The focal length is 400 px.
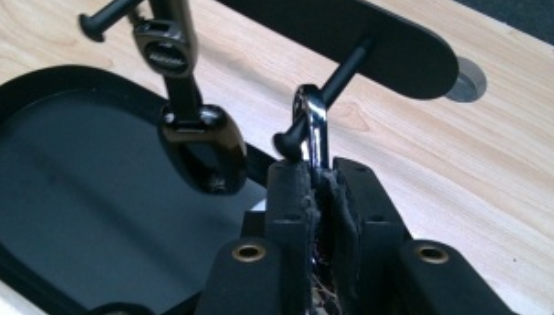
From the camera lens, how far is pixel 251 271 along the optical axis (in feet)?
0.219

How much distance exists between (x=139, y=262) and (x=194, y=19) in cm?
21.8

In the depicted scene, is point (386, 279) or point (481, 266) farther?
point (481, 266)

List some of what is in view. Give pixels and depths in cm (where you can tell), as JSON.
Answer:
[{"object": "dark keychain", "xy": [192, 107], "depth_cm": 16.7}, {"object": "stand", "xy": [328, 21]}, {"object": "silver ring", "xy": [313, 123]}]

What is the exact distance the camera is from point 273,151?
31.0 centimetres

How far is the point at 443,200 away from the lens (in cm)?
29.6

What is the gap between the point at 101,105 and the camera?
0.318 metres

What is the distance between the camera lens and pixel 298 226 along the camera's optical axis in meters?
0.076

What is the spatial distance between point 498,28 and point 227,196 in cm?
29.7

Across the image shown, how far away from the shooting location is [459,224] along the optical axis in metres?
0.288

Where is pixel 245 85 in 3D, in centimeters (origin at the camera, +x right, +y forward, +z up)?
(-2.6, 33.6, 6.0)

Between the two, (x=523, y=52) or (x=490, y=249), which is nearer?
(x=490, y=249)

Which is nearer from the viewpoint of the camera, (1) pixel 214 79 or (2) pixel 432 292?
(2) pixel 432 292

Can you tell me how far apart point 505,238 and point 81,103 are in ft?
1.113

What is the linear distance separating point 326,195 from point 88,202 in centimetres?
24.1

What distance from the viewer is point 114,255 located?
27.0 cm

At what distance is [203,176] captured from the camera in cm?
21.9

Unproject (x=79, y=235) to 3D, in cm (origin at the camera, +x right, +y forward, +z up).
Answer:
(-13.7, 27.5, -5.4)
